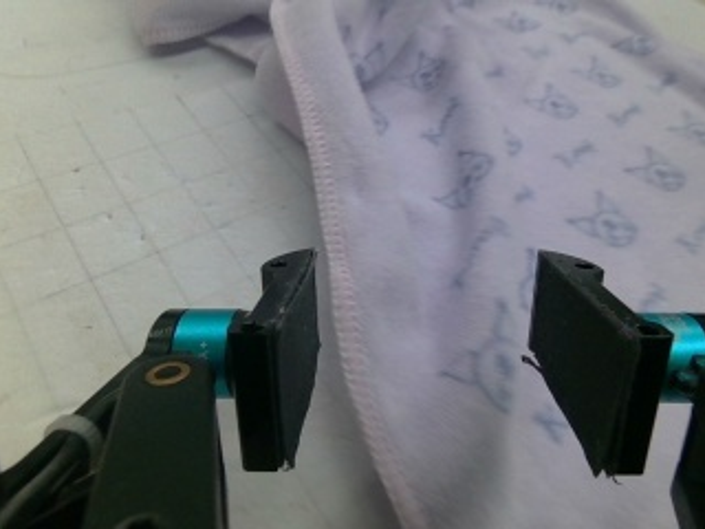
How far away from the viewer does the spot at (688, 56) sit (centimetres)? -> 28.4 centimeters.
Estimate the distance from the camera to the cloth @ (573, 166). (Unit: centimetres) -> 20.9 centimeters.
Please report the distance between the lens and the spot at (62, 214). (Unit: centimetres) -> 16.0 centimeters.
